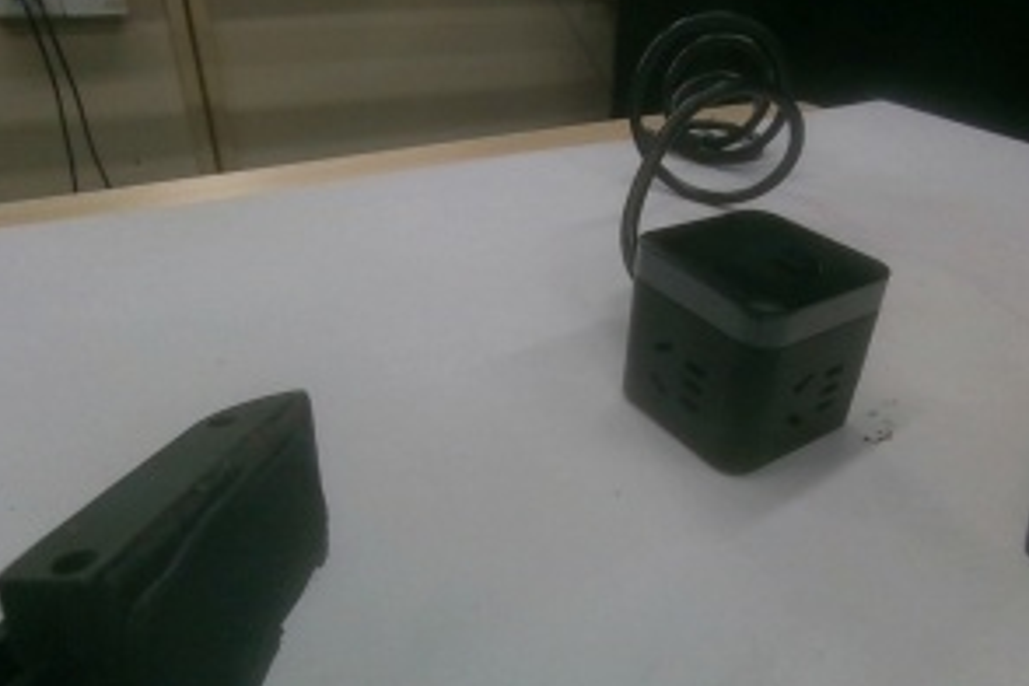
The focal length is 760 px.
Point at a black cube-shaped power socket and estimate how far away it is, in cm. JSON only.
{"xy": [754, 309], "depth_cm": 20.1}
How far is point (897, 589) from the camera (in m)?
0.197
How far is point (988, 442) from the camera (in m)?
0.255
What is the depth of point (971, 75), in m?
0.957
